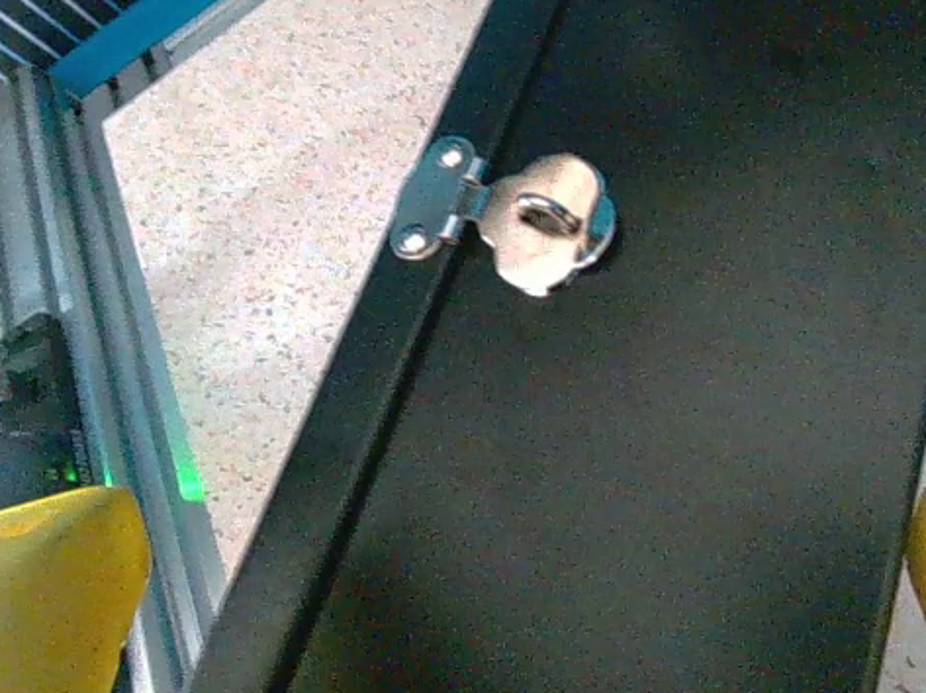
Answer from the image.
To get the tool pointing straight at the silver hasp at (508, 220), which way do I go and by how much, in centimeters?
0.3 cm to the left, 2.0 cm up
How far forward along the approach axis does the silver hasp at (508, 220) sit relative to the gripper's fingertips, in centimeters?
4.5 cm
